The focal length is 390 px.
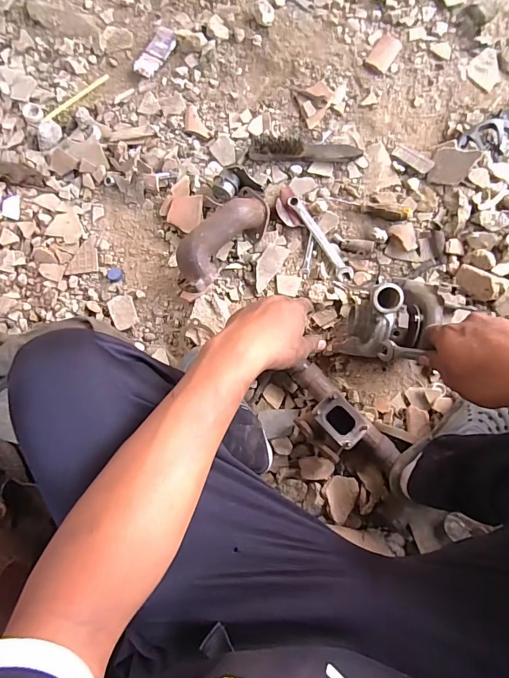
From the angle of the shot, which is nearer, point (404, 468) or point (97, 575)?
point (97, 575)

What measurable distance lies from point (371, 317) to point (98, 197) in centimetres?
67.7

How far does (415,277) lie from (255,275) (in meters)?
0.328

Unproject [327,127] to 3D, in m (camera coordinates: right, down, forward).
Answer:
(0.155, -0.451, 0.822)

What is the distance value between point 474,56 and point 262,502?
0.957 metres

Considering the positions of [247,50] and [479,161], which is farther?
[247,50]

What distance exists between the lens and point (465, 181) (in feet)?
2.476

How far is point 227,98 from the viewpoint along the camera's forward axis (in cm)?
86.4

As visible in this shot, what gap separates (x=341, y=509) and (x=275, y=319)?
0.512 metres

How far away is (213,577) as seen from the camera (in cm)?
34.5

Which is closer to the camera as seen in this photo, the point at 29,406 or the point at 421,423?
the point at 29,406

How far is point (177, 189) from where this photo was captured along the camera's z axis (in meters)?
0.850

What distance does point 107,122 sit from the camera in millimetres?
898

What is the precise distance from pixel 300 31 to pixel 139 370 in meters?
0.885

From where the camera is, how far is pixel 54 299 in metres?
0.893

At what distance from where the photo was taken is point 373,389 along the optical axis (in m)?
0.783

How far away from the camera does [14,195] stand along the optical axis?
0.937 m

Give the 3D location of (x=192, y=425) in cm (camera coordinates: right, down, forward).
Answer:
(-5.0, 7.1, 31.4)

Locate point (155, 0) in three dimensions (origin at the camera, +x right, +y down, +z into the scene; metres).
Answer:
(-0.237, -0.813, 0.925)

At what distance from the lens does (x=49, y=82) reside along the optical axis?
941mm

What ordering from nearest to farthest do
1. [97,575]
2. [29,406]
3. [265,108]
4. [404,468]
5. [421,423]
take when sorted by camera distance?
[97,575], [29,406], [404,468], [421,423], [265,108]

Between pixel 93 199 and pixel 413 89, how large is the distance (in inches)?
29.31

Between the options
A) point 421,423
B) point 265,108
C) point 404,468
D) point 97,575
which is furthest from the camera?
point 265,108
